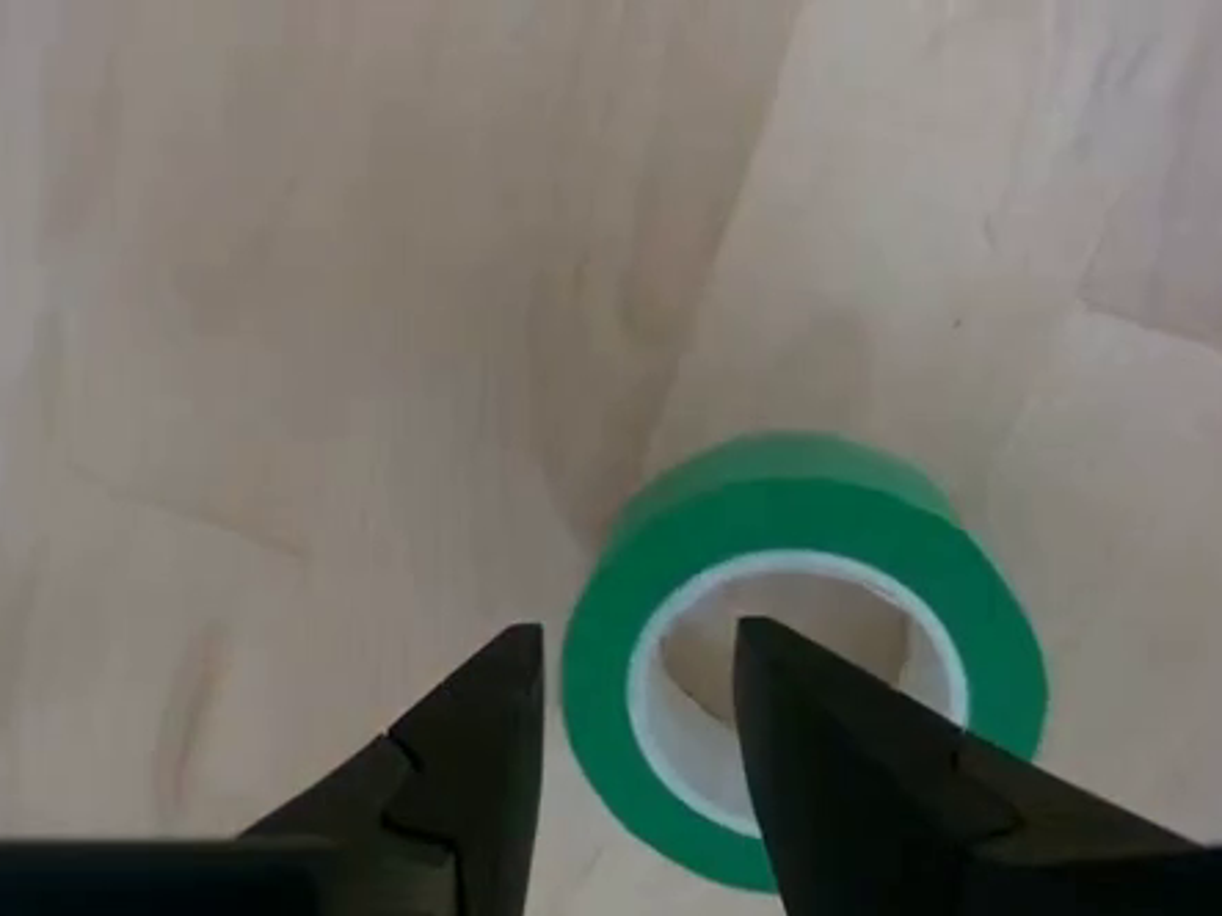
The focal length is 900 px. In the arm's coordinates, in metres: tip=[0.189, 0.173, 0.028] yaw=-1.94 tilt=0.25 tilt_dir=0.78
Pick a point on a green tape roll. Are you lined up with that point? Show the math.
Green tape roll: pixel (795, 500)
Spot straight below the gripper: (646, 624)
Offset right in the image ≈ 0.018 m
Offset up in the image ≈ 0.018 m
Image right, in the arm's axes = (cos(yaw), sin(yaw)) = (cos(-1.94), sin(-1.94)) = (-0.361, -0.933)
Image up, in the arm's axes = (-sin(yaw), cos(yaw)) = (0.933, -0.361)
Move = offset right * image right + offset up * image up = 0.018 * (-0.361, -0.933) + 0.018 * (0.933, -0.361) = (0.010, -0.023) m
Target = tip + move = (0.189, 0.173) + (0.010, -0.023) = (0.199, 0.150) m
Length of the move = sqrt(0.010^2 + (-0.023)^2) = 0.025 m
Lined up (within 0.02 m)? 0.025 >= 0.02, so no
